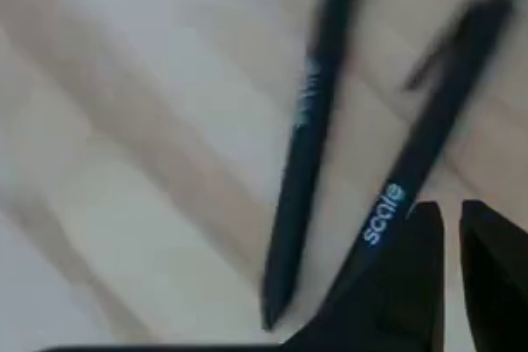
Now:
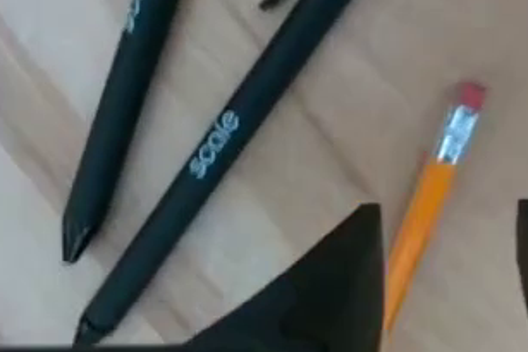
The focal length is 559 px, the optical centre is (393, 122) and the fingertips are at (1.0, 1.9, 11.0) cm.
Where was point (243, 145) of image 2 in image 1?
[408, 212]
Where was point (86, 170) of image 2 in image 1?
[275, 251]
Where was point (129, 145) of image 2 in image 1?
[308, 225]
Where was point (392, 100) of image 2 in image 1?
out of view
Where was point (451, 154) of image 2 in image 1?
out of view
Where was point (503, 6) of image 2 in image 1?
out of view
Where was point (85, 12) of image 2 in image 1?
[259, 115]
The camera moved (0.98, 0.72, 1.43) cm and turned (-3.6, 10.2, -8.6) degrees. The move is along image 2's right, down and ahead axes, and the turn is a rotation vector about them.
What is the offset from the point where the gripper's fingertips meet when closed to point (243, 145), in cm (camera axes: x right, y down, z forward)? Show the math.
Match in image 1: (408, 212)
Lens distortion: small
Corrected for the turn = (408, 212) rotated by (3.6, -10.2, 8.6) degrees = (297, 171)
Shift in x = 297 − 243 = 54 px
Pixels from centre = 297 − 393 = -96 px
Depth = (focal length × move right − pixels from centre × move ahead) ÷ shift = (559 × 0.98 − (-96) × 1.43) ÷ 54 = (547.82 − (-137.28)) ÷ 54 = 685.1 ÷ 54 = 12.7 cm
Right of the camera = (x − centre x) × depth ÷ focal length = (243 − 393) × 12.7 ÷ 559 = -3.4 cm
Down from the camera = (y − centre y) × depth ÷ focal length = (145 − 122) × 12.7 ÷ 559 = 0.5 cm
Offset = (right, down, depth) − fingertips = (-3.4, 0.5, 12.7) − (1.0, 1.9, 11.0) = (-4.4, -1.4, 1.7) cm
Would the fingertips close on that exact spot? no
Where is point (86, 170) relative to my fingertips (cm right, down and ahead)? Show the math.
Match in image 1: (275, 251)
Lens distortion: small
Corrected for the turn = (275, 251) rotated by (3.6, -10.2, 8.6) degrees = (152, 193)
Shift in x = 152 − 86 = 66 px
Pixels from centre = 152 − 393 = -241 px
Depth = (focal length × move right − pixels from centre × move ahead) ÷ shift = (559 × 0.98 − (-241) × 1.43) ÷ 66 = (547.82 − (-344.63)) ÷ 66 = 892.45 ÷ 66 = 13.5 cm
Right of the camera = (x − centre x) × depth ÷ focal length = (86 − 393) × 13.5 ÷ 559 = -7.4 cm
Down from the camera = (y − centre y) × depth ÷ focal length = (170 − 122) × 13.5 ÷ 559 = 1.2 cm
Offset = (right, down, depth) − fingertips = (-7.4, 1.2, 13.5) − (1.0, 1.9, 11.0) = (-8.4, -0.7, 2.5) cm
Would the fingertips close on that exact spot? no
